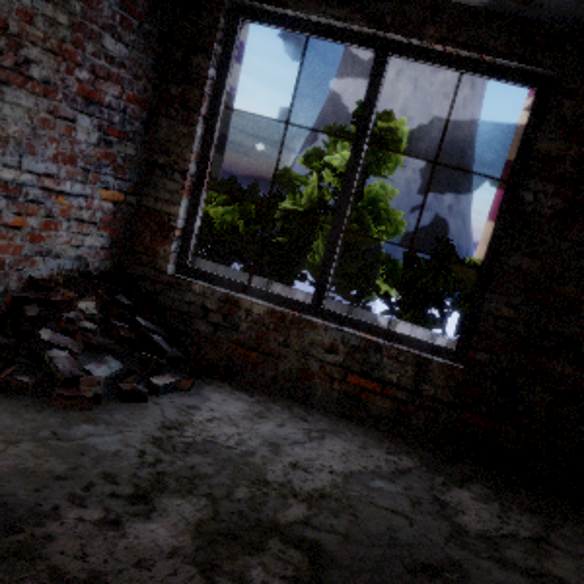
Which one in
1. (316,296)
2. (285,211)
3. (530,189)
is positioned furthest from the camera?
(285,211)

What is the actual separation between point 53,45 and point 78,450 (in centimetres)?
259

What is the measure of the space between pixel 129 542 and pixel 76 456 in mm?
826

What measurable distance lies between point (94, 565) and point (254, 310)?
9.80 ft

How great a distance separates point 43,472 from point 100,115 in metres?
2.81

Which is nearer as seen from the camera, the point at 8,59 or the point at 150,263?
the point at 8,59

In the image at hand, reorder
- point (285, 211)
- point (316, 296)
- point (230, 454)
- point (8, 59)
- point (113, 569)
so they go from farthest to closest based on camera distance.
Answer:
1. point (285, 211)
2. point (316, 296)
3. point (8, 59)
4. point (230, 454)
5. point (113, 569)

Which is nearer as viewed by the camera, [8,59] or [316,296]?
[8,59]

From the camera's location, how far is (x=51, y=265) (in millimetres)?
4846

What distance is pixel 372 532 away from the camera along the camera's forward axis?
3146 mm

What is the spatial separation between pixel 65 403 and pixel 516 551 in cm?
280

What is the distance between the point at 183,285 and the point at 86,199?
976 millimetres

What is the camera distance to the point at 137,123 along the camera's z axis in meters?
5.33

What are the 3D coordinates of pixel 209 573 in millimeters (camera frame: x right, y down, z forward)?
(-335, 1163, 2505)

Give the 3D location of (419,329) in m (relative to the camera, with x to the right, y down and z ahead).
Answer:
(4.08, 1.26, 19.33)

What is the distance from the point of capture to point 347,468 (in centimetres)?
396

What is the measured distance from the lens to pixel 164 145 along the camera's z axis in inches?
215

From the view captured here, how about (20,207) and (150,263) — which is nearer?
(20,207)

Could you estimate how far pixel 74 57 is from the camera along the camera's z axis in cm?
458

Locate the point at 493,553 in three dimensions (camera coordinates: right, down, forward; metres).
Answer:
(1.11, 1.45, 3.19)

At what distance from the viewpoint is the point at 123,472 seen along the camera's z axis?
324 centimetres

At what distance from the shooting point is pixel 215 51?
17.4ft

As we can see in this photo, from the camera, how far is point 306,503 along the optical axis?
10.9 ft
